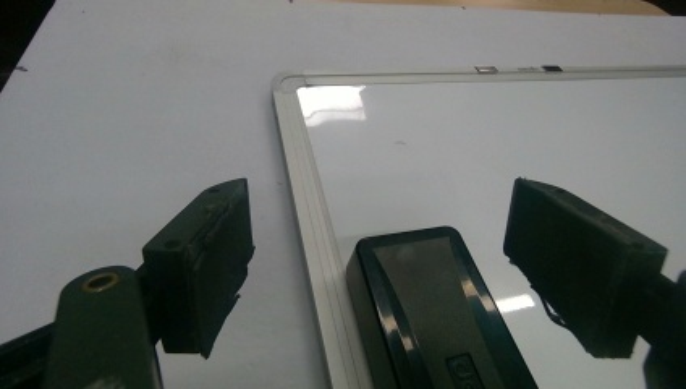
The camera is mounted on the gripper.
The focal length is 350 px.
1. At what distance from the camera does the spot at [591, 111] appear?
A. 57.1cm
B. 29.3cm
B.
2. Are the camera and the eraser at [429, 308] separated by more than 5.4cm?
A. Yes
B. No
A.
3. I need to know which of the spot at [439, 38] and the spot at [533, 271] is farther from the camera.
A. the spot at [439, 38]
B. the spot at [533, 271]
A.
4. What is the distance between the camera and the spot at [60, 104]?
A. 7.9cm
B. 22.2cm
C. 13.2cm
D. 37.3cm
B.
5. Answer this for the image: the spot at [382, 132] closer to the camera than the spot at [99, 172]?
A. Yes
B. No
B.
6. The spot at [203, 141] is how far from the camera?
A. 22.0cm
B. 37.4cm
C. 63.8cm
A.
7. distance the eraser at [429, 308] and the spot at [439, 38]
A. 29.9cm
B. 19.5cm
A.
